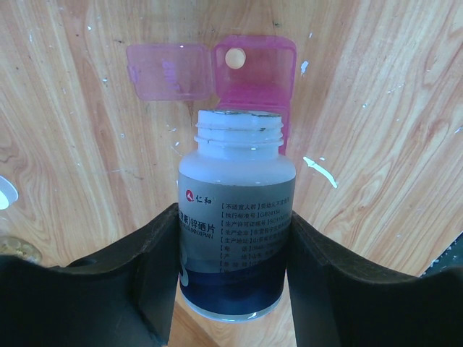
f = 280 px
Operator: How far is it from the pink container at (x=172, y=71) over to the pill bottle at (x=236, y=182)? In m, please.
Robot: 0.072 m
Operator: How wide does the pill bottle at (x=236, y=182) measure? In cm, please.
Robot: 4.6 cm
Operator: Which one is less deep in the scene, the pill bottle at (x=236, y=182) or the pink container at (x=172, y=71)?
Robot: the pill bottle
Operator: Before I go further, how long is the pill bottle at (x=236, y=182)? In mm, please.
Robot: 84 mm
